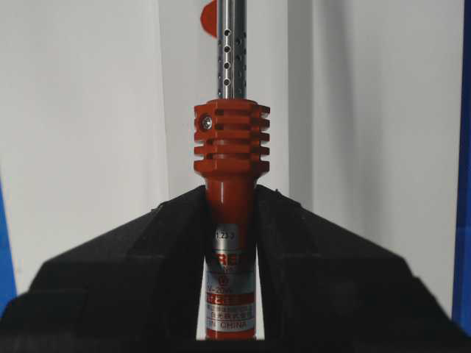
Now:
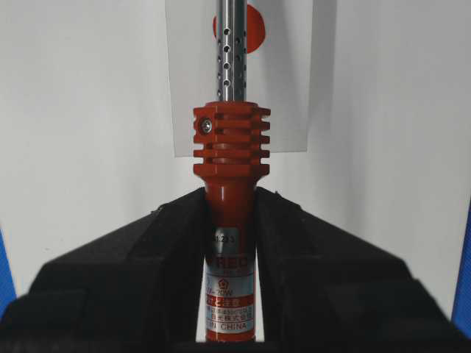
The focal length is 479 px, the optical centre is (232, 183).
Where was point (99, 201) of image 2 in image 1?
hidden
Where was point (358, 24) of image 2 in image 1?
[333, 154]
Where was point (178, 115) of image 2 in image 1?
hidden
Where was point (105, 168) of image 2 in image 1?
hidden
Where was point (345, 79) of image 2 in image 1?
[325, 199]
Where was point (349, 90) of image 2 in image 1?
[329, 209]
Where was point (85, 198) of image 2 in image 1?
hidden
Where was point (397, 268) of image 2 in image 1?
on the gripper
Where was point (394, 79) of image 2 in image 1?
[369, 199]
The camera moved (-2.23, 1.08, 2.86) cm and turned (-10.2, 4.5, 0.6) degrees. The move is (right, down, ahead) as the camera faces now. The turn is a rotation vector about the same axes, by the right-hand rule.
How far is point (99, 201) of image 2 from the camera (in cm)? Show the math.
Match in image 1: hidden, so can't triangulate
Depth by eye ≈ 22.2 cm
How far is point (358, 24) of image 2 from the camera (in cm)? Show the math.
Match in image 1: (333, 154)
Lens distortion: small
With the camera's turn undone = (333, 154) rotated by (10.2, -4.5, -0.6) degrees = (296, 67)
Disparity in x = 296 - 358 = -62 px
Pixels from centre = 296 - 232 = 64 px
Depth = (focal length · move right - pixels from centre · move ahead) / disparity = (479 · (-2.23) - 64 · 2.86) / (-62) = (-1068.17 - 183.04) / (-62) = -1251.21 / (-62) = 20.2 cm
